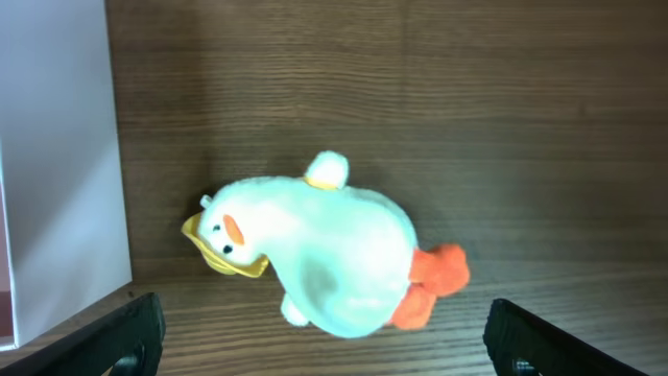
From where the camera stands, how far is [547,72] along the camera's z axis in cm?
24.7

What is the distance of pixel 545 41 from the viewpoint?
0.247 m

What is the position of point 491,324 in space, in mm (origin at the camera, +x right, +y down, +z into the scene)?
(44, 38, 93)

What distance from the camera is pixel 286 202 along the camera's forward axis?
0.177m

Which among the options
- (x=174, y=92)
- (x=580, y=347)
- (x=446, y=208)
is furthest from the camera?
(x=446, y=208)

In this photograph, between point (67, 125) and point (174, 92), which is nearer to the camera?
point (67, 125)

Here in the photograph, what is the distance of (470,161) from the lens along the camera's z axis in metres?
0.242

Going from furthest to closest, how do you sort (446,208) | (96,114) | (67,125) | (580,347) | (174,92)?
(446,208), (174,92), (96,114), (67,125), (580,347)

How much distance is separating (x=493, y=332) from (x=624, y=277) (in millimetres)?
244

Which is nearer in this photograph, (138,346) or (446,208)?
(138,346)

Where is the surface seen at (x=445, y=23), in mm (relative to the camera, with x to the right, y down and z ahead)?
(81, -116, 239)

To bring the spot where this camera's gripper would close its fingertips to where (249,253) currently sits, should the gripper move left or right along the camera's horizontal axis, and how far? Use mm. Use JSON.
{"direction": "left", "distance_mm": 45}

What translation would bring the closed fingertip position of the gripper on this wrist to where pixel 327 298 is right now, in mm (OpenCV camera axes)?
(-2, 19, 69)

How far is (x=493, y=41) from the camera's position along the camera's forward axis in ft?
0.797

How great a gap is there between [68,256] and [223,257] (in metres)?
0.072

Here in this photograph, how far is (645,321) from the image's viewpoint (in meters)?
0.258

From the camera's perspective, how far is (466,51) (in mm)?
241

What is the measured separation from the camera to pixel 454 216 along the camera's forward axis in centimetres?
24.1

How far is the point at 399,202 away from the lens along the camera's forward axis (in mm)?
237

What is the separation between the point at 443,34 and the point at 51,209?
25.2 centimetres

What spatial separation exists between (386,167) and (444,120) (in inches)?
2.11

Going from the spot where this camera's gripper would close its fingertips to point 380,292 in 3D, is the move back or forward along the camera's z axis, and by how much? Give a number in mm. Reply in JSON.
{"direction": "forward", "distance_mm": 66}

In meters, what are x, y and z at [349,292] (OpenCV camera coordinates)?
(0.009, 0.050, 0.161)

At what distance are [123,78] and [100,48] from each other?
2.0 centimetres

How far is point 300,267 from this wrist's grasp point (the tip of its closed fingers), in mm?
79

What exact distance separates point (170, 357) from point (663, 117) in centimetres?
39.8
